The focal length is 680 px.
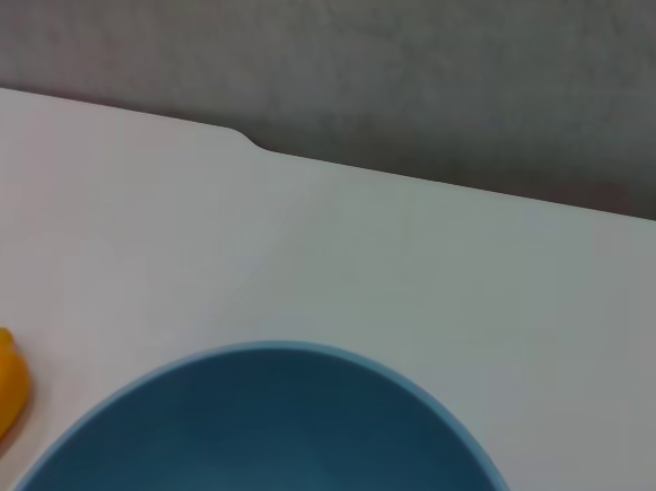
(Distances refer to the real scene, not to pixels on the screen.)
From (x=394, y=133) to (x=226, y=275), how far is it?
0.636 feet

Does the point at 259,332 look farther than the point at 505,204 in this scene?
No

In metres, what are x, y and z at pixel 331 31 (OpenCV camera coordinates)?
(0.003, -0.167, 0.533)

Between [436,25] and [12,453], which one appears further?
[436,25]

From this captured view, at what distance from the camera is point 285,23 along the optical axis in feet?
1.803

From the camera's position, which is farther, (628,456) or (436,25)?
(436,25)

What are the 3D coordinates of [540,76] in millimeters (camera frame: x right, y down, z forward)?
(148, -118, 475)

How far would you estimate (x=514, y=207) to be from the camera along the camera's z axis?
0.503m

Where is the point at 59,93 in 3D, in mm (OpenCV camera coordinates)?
(-286, -163, 744)

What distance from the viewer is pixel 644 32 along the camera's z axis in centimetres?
42.8

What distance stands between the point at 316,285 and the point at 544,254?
0.505ft

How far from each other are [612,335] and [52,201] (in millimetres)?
432

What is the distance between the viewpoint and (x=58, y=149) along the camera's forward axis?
0.639 meters

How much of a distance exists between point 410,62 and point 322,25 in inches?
3.01

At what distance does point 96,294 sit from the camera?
460 mm

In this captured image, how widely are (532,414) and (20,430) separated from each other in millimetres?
267

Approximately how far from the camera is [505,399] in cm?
36.0

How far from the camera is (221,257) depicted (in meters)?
0.483

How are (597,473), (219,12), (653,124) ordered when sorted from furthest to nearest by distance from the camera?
1. (219,12)
2. (653,124)
3. (597,473)

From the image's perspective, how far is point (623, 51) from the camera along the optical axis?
0.440m

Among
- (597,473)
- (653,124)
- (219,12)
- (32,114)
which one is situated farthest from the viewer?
(32,114)

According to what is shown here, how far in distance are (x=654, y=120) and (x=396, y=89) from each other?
18.7cm

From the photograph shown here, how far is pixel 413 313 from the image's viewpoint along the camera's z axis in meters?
0.419
